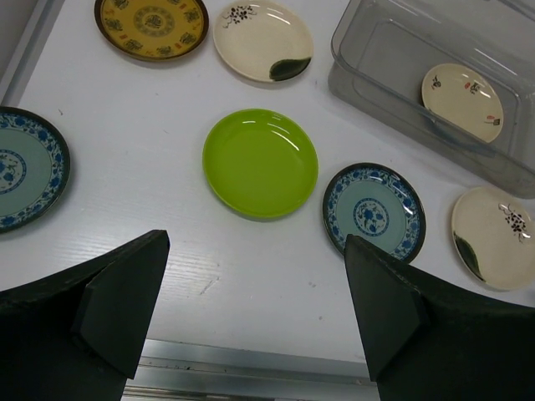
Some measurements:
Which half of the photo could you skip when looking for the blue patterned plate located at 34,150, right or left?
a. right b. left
a
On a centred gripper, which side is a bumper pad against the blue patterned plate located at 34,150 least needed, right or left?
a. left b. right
b
